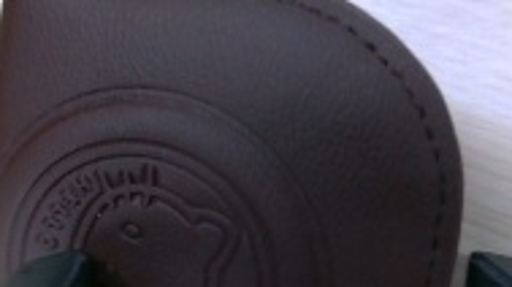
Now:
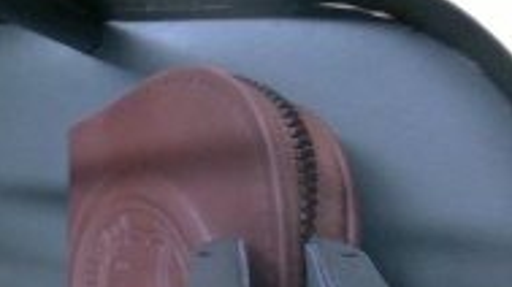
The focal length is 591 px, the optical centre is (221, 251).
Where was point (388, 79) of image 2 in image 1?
out of view
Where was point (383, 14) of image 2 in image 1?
out of view
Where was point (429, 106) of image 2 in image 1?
out of view
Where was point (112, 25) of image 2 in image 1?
out of view
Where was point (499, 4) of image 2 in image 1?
out of view
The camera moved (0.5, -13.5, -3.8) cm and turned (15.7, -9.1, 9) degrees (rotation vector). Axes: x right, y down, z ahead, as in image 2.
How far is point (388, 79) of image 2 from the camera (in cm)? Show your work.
In image 1: out of view, so can't triangulate
Depth ≈ 14.8 cm
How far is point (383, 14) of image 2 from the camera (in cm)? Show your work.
In image 1: out of view, so can't triangulate
Depth ≈ 14.8 cm
